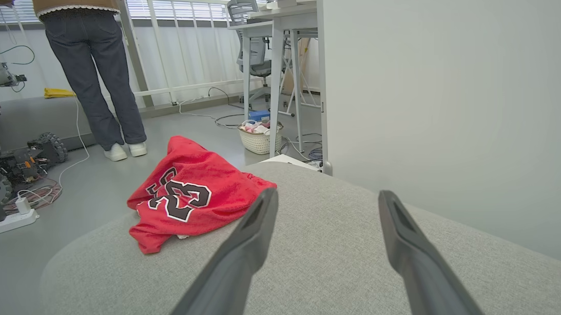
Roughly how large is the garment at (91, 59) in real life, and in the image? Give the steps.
Actual size ≈ 74.9 cm
Opposite edges: (76, 9), (116, 142)
Size in the image = √((116 − 76)² + (142 − 9)²) = 139 px
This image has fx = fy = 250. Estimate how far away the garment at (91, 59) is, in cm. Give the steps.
Distance = focal length × actual size ÷ size in the image = 250 × 74.9 ÷ 139 = 134.7 cm
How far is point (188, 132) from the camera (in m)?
2.19
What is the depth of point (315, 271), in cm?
31.7
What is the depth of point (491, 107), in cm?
48.2
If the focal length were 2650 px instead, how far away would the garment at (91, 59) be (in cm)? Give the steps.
Distance = focal length × actual size ÷ size in the image = 2650 × 74.9 ÷ 139 = 1427.9 cm
